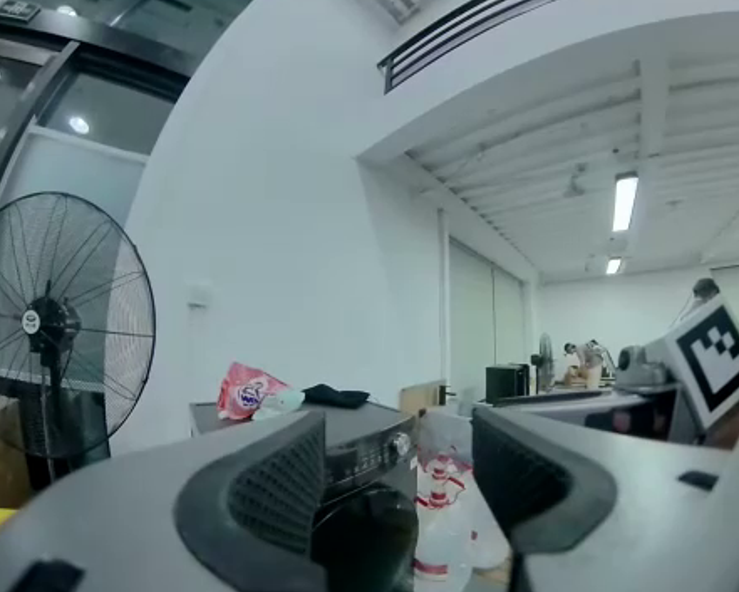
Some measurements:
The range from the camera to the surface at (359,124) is 6 feet.
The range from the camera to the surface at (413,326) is 7 feet.
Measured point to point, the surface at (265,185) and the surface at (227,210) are 1 foot apart.
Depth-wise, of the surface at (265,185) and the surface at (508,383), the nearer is the surface at (265,185).
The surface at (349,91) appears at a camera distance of 6 feet.
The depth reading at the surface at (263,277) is 4 feet.
